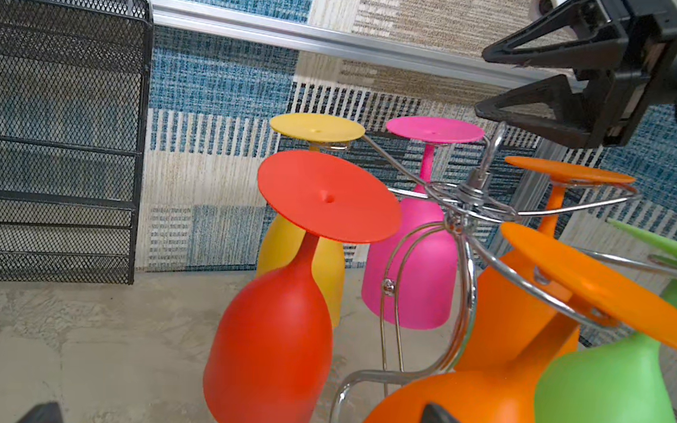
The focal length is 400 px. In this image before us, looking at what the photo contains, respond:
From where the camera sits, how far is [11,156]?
1.413 feet

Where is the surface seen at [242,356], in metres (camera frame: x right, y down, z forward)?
(-0.066, 0.091, 0.263)

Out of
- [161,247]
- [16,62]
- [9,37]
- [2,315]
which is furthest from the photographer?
[161,247]

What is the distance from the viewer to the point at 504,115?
0.373 metres

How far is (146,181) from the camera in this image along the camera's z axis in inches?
21.36

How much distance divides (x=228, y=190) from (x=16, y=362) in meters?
0.357

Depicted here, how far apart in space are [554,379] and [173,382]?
0.378m

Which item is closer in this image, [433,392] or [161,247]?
[433,392]

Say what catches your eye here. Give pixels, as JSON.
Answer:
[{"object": "wine glass rack", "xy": [469, 198]}, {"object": "pink wine glass", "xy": [411, 268]}]

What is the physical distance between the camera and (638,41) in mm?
318

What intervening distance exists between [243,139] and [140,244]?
0.736ft

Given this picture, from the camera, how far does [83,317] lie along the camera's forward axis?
18.67 inches

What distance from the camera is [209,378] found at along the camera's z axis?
0.287 metres

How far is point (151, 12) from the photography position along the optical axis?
374mm

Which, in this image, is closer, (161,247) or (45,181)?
(45,181)

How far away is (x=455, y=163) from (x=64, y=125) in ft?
2.249

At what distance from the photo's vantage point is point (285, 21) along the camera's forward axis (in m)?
0.488

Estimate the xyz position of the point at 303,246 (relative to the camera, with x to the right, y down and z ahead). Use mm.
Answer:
(-26, 21, 268)
